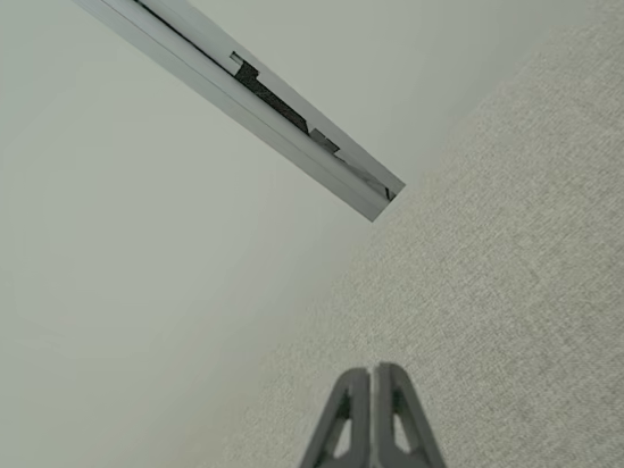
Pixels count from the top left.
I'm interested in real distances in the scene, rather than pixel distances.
Q1. How far is the spot at pixel (329, 354) away from the spot at pixel (318, 17)? Round it.
A1. approximately 43 cm

Q2. Estimate how far from the lens the spot at pixel (329, 354) is. Round it.
A2. approximately 35 cm

Q3. What's the 3D distance the spot at pixel (576, 176) to the spot at pixel (269, 22)? Round it.
A3. approximately 46 cm

Q4. From where the camera stands, is the spot at pixel (318, 17) or the spot at pixel (576, 176) closer?
A4. the spot at pixel (576, 176)

